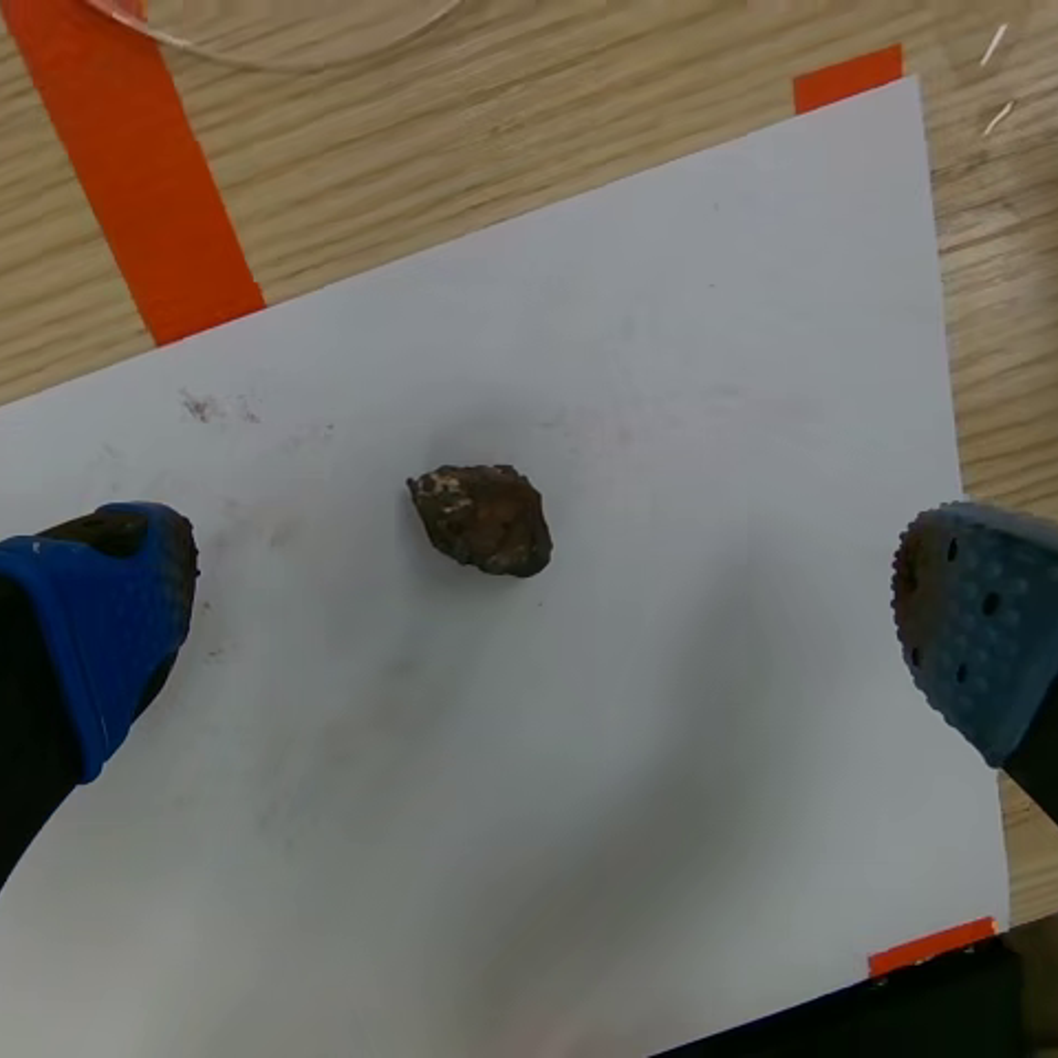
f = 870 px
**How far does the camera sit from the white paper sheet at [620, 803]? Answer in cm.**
19.6 cm

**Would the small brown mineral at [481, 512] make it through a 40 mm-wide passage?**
Yes

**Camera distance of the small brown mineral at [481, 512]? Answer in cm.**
14.7 cm

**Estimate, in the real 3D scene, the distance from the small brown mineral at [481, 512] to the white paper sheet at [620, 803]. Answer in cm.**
8.6 cm

